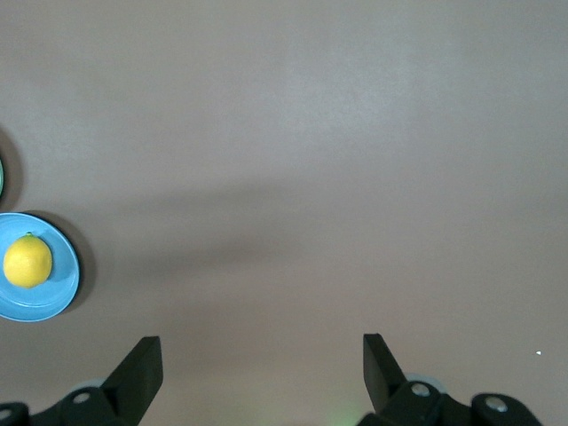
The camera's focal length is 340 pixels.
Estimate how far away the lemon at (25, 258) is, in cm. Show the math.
Physical size ≈ 8.0 cm
Edges: (16, 241), (39, 284)
Apparent size = √((39 − 16)² + (284 − 241)²) = 49 px
Depth = focal length × physical size ÷ apparent size = 340 × 8.0 ÷ 49 = 55.5 cm
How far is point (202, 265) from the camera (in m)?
0.609
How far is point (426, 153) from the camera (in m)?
0.565
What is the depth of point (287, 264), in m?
0.607
